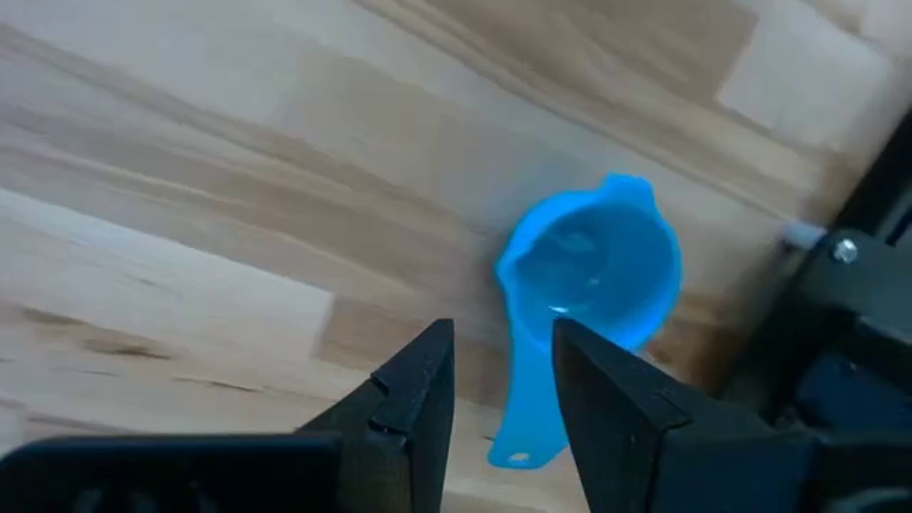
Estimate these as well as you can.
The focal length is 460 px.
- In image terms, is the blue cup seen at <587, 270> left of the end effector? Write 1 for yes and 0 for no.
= 0
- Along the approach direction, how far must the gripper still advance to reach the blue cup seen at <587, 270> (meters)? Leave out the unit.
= 0.086
